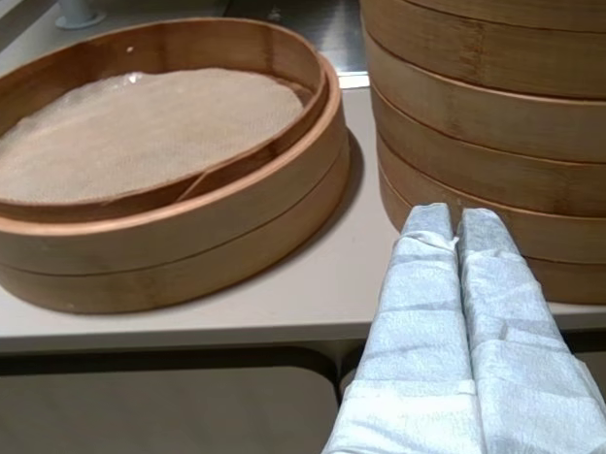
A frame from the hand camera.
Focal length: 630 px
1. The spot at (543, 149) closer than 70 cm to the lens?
Yes
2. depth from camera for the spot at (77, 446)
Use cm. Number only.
47.3
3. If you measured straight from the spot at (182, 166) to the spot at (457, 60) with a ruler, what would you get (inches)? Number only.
9.0
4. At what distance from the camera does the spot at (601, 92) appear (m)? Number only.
0.265
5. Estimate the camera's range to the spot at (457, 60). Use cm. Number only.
29.5
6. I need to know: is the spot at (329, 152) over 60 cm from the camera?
No
